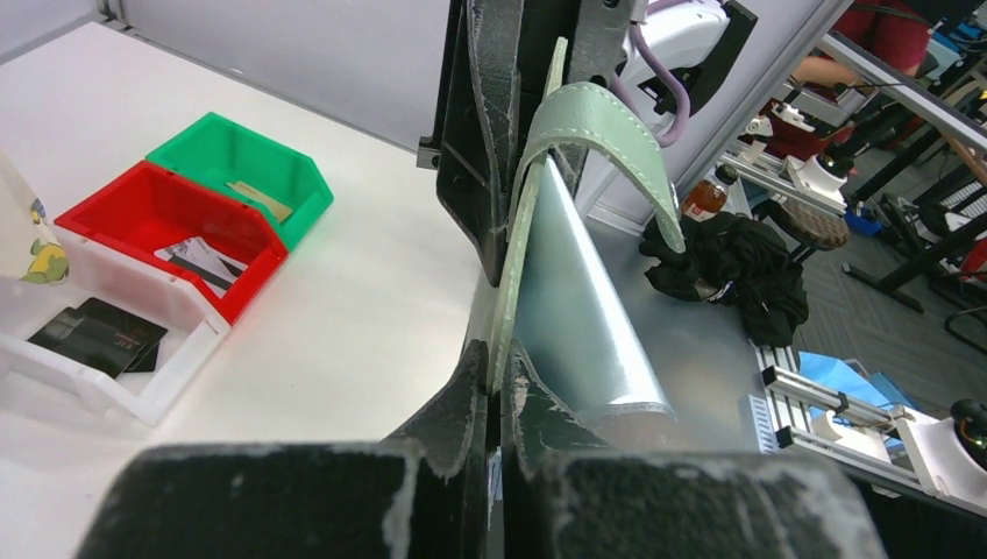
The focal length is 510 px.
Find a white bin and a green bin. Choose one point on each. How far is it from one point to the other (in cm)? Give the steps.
White bin: pixel (114, 278), depth ≈ 50.4 cm
Green bin: pixel (231, 160), depth ≈ 67.9 cm
Offset in the image plane ≈ 16.4 cm
Depth offset = 67.9 - 50.4 = 17.5 cm
Distance = sqrt(offset in the image plane^2 + depth offset^2) = sqrt(16.4^2 + 17.5^2) = 24.0 cm
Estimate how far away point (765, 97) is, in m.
0.779
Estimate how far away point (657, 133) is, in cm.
55.3
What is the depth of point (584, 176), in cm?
58.3
